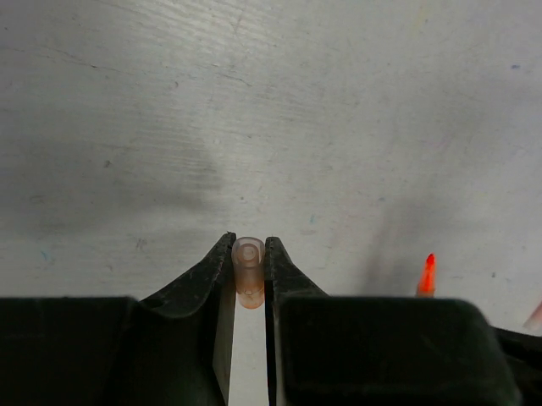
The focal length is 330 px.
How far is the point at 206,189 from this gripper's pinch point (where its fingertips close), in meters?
0.042

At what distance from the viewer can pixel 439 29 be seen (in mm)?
187

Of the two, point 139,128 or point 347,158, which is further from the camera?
point 347,158

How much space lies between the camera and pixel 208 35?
13.9 cm

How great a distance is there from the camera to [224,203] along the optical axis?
7.08 inches

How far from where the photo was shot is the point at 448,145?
0.774 ft

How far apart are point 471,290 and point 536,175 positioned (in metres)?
0.134

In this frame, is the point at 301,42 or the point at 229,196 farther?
the point at 229,196

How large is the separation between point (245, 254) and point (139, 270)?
0.079m

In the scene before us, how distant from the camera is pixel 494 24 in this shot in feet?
0.664

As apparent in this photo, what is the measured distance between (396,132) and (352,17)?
0.077m

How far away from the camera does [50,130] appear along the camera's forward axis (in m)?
0.131

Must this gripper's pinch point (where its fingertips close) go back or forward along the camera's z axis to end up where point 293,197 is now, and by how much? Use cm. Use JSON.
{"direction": "forward", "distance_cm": 4.8}

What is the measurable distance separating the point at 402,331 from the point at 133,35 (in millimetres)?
140

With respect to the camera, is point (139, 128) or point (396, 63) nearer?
point (139, 128)

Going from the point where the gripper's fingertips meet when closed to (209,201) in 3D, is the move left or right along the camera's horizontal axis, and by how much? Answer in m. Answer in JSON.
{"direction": "left", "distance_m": 0.024}

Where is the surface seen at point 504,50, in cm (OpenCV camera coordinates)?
(15.8, -10.3, 21.7)

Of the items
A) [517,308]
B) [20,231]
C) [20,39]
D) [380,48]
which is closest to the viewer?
[20,39]

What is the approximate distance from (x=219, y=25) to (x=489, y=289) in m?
0.400

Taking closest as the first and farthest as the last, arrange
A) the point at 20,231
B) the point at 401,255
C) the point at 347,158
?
1. the point at 20,231
2. the point at 347,158
3. the point at 401,255

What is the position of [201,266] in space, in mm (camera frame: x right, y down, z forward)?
(-20, 19, 105)

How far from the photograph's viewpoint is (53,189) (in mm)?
141

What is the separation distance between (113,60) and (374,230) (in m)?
0.195

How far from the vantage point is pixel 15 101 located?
0.122 meters

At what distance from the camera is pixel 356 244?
0.241 m

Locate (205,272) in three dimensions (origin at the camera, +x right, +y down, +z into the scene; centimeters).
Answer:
(-1.8, 2.0, 9.9)

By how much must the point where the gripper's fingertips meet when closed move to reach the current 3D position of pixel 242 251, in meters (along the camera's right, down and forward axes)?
(-0.003, 0.001, -0.022)
